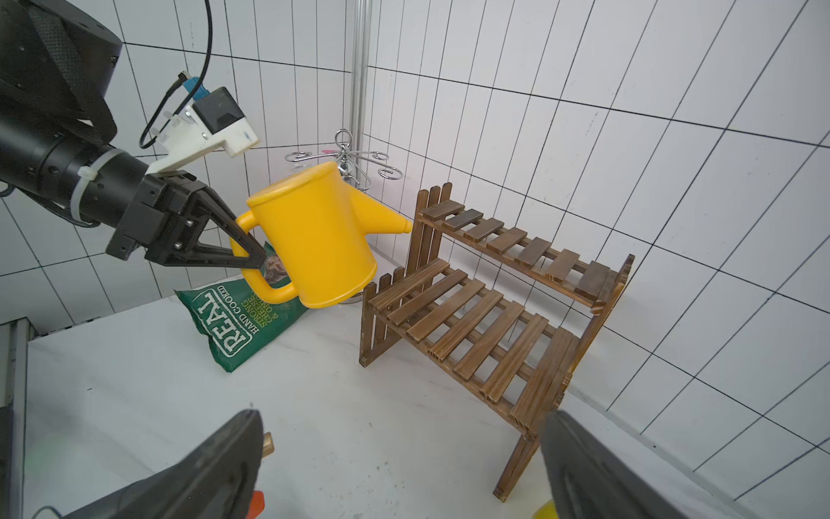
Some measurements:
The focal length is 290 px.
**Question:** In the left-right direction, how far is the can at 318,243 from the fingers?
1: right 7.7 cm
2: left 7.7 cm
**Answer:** 2

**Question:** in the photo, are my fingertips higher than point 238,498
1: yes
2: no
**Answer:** 1

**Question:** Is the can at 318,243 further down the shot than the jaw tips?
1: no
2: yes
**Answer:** 1

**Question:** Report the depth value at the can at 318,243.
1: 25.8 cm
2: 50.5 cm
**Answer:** 1

